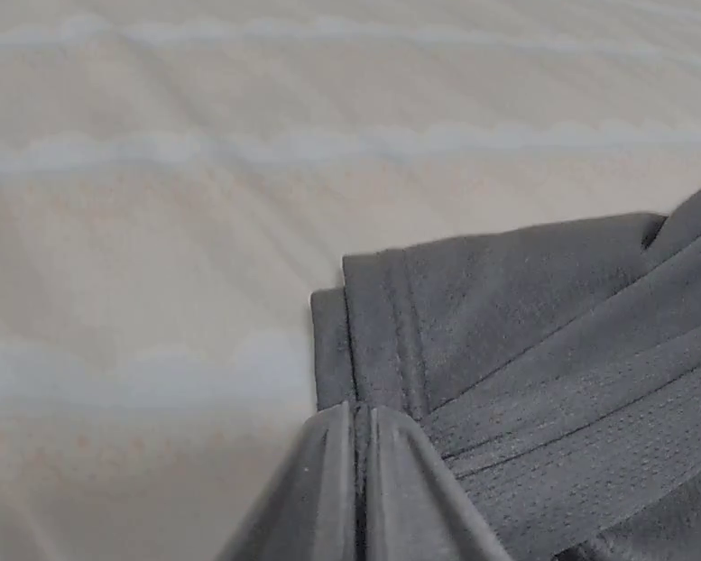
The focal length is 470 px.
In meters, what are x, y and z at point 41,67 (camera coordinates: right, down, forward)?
(-0.124, -0.079, 0.152)

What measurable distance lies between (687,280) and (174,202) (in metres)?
0.161

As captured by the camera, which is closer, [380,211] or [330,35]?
[380,211]

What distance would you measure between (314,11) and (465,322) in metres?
0.167

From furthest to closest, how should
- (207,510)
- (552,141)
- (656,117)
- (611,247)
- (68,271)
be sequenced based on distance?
(656,117) > (552,141) > (611,247) > (68,271) > (207,510)

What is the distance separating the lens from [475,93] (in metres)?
0.184

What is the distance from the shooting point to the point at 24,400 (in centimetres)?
9.4

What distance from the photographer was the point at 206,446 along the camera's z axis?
10.0cm

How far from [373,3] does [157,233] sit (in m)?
0.171

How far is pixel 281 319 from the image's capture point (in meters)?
0.119

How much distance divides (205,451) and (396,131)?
4.75 inches

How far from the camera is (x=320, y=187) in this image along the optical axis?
14.3cm

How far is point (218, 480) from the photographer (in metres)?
0.097

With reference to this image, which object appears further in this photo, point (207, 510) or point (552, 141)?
point (552, 141)

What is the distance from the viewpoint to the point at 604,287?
131mm

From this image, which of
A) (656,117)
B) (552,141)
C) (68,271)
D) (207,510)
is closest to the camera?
(207,510)

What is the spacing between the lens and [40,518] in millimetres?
84

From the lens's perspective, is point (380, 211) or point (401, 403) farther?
point (380, 211)

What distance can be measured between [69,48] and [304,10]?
11.0 cm

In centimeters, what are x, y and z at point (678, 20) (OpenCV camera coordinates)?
(27.5, -20.2, 29.5)

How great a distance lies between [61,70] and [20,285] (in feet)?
0.320

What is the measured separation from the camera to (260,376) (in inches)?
4.36

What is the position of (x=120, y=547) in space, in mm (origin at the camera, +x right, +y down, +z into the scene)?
(-45, 55, 85)
